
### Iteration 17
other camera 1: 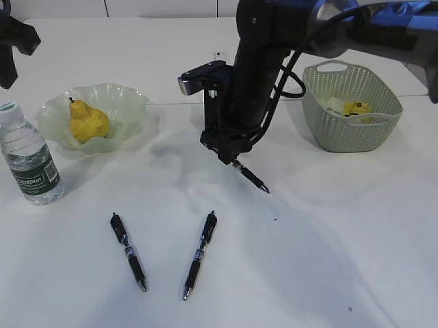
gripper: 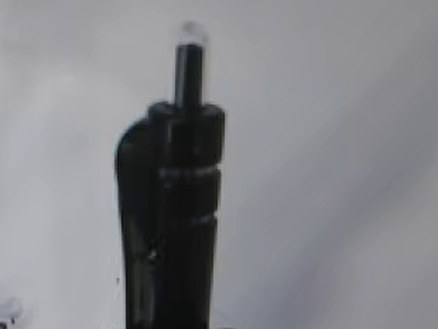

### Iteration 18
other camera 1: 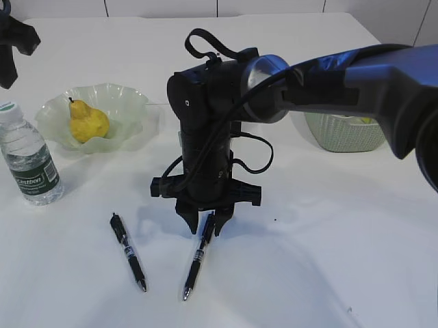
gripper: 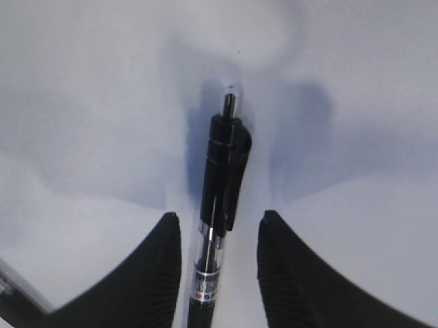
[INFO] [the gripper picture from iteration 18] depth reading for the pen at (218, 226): 134 millimetres
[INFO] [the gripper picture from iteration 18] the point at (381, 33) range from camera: 115 millimetres
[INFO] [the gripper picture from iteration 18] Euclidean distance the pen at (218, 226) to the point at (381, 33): 91 millimetres
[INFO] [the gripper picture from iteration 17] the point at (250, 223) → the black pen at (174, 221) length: 94 millimetres
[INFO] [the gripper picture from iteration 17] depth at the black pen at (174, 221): 101 millimetres
